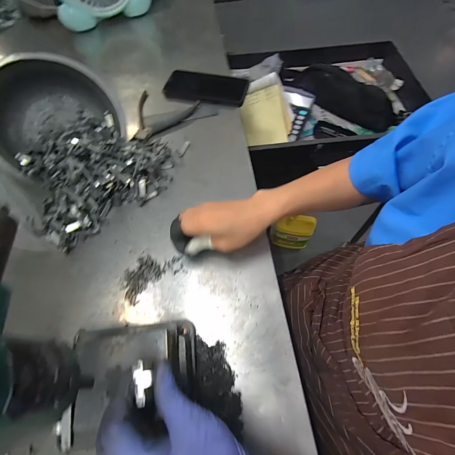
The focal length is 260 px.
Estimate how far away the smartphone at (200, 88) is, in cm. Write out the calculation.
Edges: (164, 84), (246, 94)
Real span across the view: about 16.3 cm
Span in the image = sqrt((246 - 164)^2 + (94 - 84)^2) = 83 px
Distance from the camera = focal length * real span / span in the image = 260 * 16.3 / 83 = 51.1 cm
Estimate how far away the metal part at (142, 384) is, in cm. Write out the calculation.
Edges: (141, 359), (143, 408)
Real span across the view: about 3.8 cm
Span in the image = sqrt((143 - 141)^2 + (408 - 359)^2) = 49 px
Distance from the camera = focal length * real span / span in the image = 260 * 3.8 / 49 = 20.2 cm
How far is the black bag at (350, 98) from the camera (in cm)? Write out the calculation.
Edges: (299, 72), (395, 121)
Real span across the view: about 28.6 cm
Span in the image = sqrt((395 - 299)^2 + (121 - 72)^2) = 108 px
Distance from the camera = focal length * real span / span in the image = 260 * 28.6 / 108 = 68.9 cm
